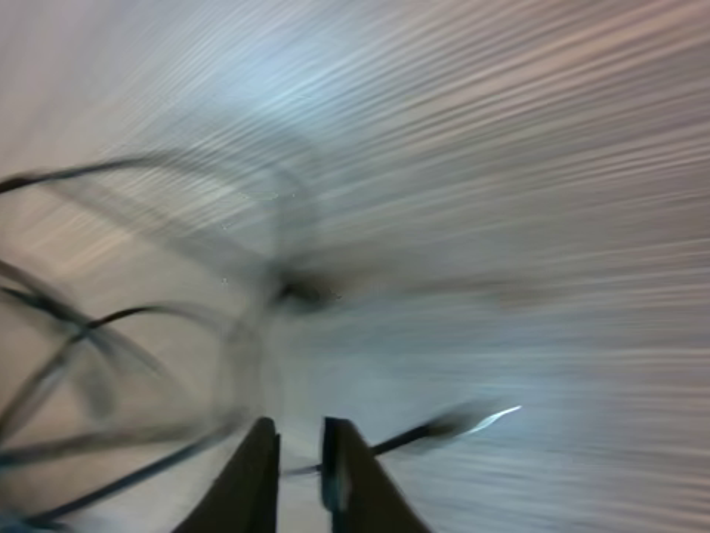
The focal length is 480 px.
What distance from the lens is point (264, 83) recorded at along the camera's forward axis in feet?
0.643

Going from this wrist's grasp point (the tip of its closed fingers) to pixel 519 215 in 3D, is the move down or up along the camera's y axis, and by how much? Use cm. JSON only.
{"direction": "up", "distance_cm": 5.1}

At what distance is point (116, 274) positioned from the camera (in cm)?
32.2

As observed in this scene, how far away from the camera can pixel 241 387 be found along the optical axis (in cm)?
28.8

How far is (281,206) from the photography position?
0.707 feet

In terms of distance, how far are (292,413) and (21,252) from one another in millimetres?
313

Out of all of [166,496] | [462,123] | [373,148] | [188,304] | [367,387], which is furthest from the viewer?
[166,496]

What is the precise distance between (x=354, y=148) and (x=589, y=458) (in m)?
0.143

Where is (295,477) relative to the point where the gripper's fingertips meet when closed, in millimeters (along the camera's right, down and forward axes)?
(-27, 95, 198)

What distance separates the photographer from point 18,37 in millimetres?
283

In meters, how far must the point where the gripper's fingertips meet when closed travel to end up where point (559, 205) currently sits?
0.109

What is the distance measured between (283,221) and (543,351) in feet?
0.392

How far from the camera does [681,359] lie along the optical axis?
0.154 metres

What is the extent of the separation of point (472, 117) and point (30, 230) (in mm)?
380

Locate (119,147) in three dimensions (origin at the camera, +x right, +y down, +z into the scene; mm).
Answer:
(-138, -70, 267)

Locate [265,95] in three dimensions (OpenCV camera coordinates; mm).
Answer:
(-38, -72, 198)

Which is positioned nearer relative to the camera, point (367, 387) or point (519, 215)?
point (519, 215)

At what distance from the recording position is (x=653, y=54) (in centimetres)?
13.0

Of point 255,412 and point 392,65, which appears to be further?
point 255,412

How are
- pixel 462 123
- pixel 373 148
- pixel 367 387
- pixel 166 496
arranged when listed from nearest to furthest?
pixel 462 123 < pixel 373 148 < pixel 367 387 < pixel 166 496

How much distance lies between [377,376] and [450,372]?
0.122 feet

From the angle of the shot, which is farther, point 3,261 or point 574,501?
point 3,261

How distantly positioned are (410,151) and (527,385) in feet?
0.316

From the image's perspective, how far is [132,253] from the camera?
301 millimetres

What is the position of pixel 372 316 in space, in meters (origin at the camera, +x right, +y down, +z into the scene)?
(0.007, 0.022, 0.212)

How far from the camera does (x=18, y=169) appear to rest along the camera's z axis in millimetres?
347

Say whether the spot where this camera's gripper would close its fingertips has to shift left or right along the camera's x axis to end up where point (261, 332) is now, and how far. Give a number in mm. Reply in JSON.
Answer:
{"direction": "left", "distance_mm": 41}
